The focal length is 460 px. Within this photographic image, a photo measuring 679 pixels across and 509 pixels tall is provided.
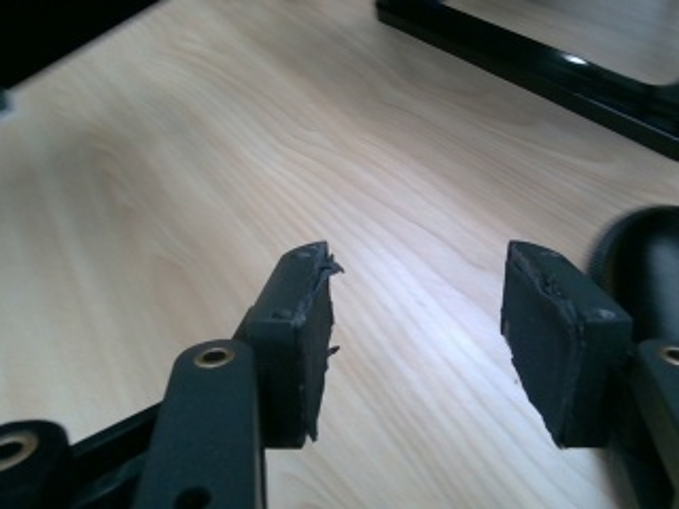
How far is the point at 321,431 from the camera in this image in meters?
0.203

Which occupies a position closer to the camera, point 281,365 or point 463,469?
point 281,365

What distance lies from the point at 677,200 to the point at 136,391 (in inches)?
11.24

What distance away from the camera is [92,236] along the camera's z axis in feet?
1.055

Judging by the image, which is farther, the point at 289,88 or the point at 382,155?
the point at 289,88

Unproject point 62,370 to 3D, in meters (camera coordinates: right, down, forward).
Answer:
(-0.151, 0.064, 0.267)

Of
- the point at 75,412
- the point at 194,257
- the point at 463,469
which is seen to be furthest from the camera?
the point at 194,257

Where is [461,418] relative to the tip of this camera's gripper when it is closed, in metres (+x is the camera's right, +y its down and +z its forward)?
(0.032, 0.062, 0.076)

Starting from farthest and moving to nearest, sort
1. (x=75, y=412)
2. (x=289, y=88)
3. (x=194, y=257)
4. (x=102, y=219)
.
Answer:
1. (x=289, y=88)
2. (x=102, y=219)
3. (x=194, y=257)
4. (x=75, y=412)

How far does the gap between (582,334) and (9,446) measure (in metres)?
0.078

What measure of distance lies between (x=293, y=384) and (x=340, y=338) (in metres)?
0.151

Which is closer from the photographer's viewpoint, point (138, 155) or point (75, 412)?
point (75, 412)

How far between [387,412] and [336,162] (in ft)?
0.522

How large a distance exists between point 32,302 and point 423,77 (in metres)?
0.291

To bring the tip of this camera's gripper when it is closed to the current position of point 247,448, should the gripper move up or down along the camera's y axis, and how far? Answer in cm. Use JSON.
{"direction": "down", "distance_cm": 1.6}

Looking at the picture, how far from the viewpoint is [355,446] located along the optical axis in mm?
195

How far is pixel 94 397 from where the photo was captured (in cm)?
25.0

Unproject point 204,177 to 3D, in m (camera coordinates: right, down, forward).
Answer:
(-0.090, -0.053, 0.322)

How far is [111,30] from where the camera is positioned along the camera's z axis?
1.659 feet

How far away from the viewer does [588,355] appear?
0.223 ft

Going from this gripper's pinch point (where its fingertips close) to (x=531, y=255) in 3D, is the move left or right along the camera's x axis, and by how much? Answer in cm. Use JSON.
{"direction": "right", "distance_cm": 1.9}

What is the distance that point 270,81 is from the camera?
14.31 inches

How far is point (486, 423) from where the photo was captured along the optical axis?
0.183 metres

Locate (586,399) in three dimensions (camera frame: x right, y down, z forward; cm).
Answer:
(4.0, 2.3, 7.0)

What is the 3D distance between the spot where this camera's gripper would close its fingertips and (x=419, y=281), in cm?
11.9

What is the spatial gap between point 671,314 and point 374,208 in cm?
15.7

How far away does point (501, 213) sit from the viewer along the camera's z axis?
235mm
